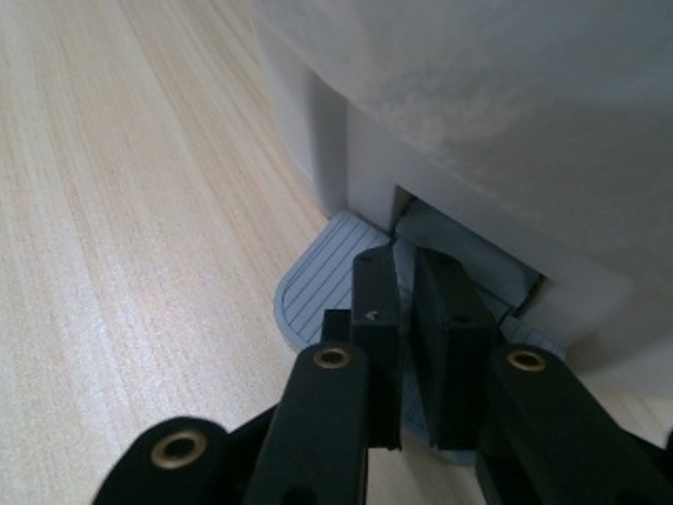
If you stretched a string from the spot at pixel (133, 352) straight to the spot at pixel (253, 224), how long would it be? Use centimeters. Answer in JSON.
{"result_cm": 4.7}
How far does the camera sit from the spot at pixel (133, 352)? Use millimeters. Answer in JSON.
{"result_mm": 120}
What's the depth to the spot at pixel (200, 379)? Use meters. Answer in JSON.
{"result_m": 0.117}
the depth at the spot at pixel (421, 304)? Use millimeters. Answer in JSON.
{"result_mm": 87}
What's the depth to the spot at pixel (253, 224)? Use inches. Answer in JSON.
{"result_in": 5.4}
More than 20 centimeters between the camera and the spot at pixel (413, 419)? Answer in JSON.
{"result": false}
